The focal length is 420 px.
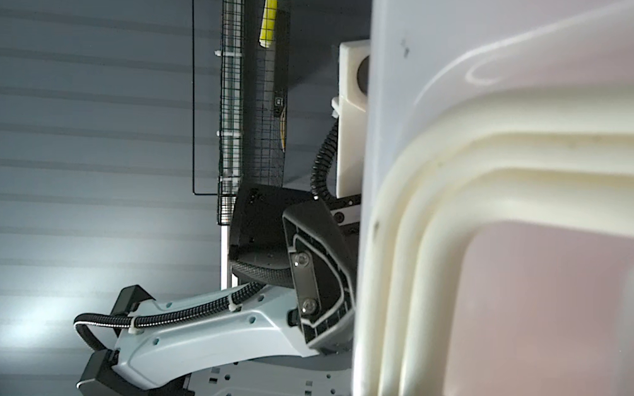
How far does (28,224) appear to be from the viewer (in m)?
0.841

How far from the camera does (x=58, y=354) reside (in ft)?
2.955

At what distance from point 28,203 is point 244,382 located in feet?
1.841

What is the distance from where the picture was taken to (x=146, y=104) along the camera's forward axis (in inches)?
30.44

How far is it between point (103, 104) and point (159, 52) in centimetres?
12.6

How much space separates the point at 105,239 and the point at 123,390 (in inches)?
18.48

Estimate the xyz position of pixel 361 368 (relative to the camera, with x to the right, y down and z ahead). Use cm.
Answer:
(0.9, 3.1, 8.4)

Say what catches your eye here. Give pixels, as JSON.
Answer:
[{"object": "white handle", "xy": [563, 154]}]

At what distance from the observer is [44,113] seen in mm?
788

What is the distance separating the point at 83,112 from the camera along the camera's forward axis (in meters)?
0.784

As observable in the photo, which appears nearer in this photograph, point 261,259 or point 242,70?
point 261,259

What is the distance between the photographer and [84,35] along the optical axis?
0.750m

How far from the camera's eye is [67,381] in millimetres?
918

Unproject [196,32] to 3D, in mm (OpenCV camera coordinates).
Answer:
(-188, -255, 736)

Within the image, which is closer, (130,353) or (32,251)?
(130,353)

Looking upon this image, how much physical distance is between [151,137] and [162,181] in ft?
0.238

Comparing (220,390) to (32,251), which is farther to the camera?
(32,251)

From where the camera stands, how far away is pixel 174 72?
0.757 metres
